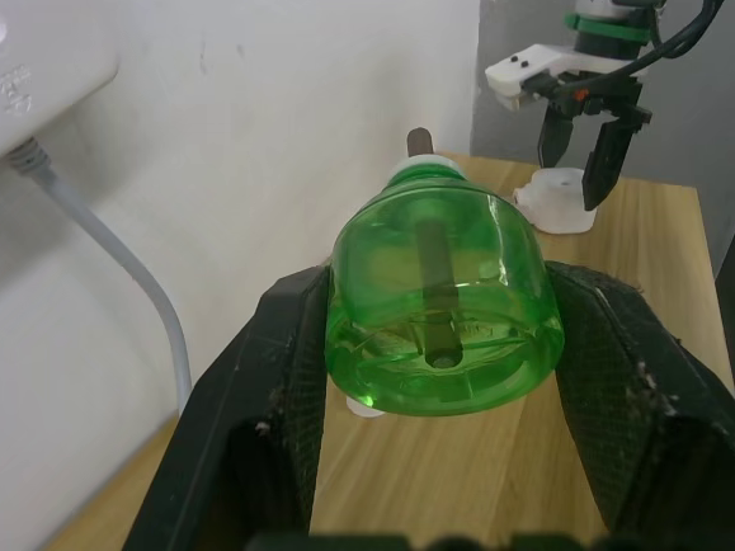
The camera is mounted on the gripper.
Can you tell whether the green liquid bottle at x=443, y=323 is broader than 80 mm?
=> Nope
